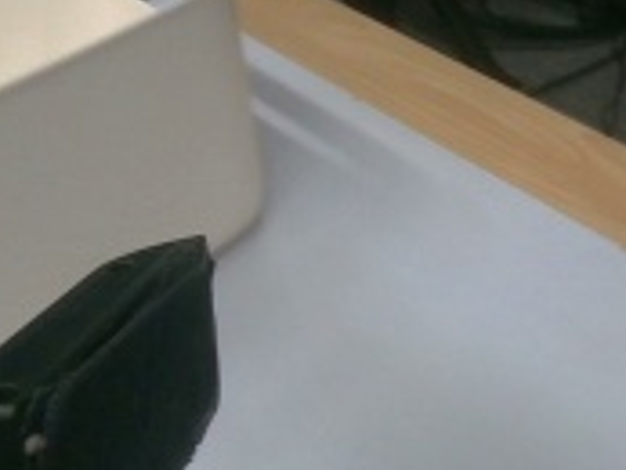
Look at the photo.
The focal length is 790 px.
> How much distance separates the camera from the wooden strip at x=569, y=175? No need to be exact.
0.47 meters.
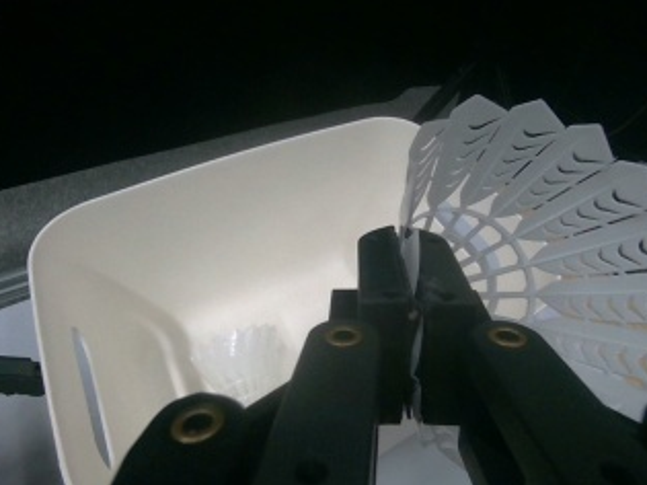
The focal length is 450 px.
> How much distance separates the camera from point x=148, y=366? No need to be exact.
0.34 meters.
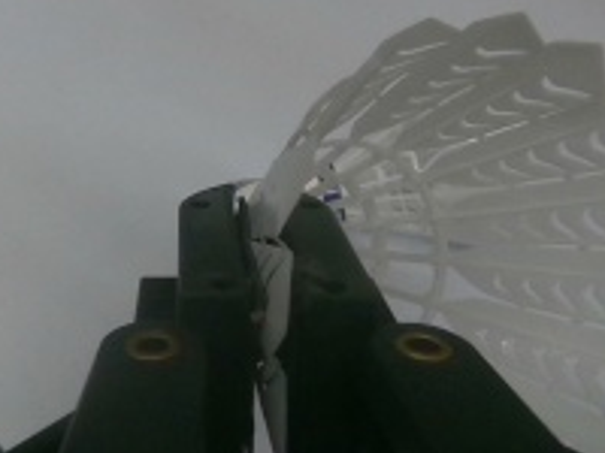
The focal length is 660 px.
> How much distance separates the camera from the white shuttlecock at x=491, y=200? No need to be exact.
0.16 meters.
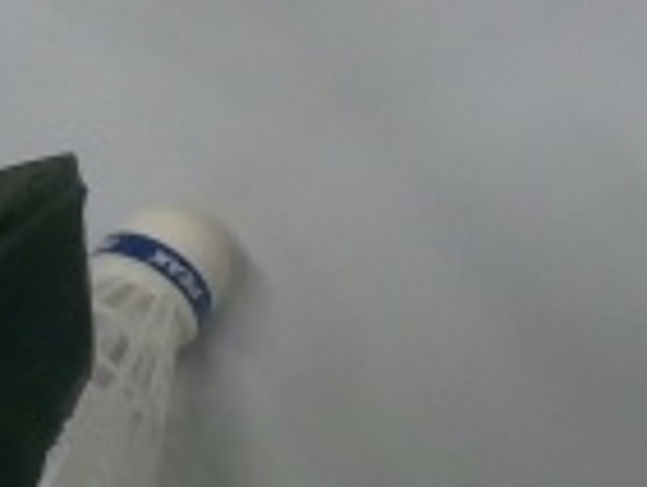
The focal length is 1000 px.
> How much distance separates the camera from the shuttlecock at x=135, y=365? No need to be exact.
0.18 meters.
